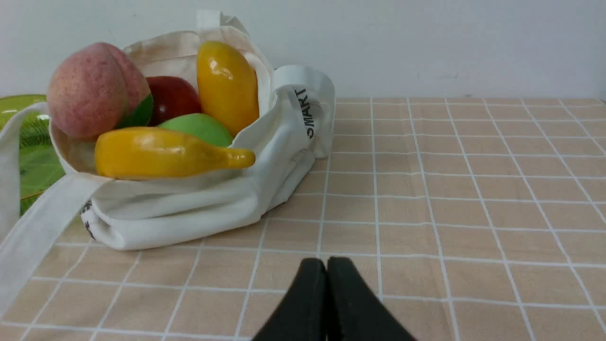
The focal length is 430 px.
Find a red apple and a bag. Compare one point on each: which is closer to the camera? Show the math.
Red apple: pixel (173, 91), depth ≈ 40.6 cm
Bag: pixel (142, 214), depth ≈ 33.2 cm
Comparison: 33.2 < 40.6
Closer to the camera: bag
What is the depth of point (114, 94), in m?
0.341
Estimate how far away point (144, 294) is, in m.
0.321
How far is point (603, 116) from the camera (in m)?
0.534
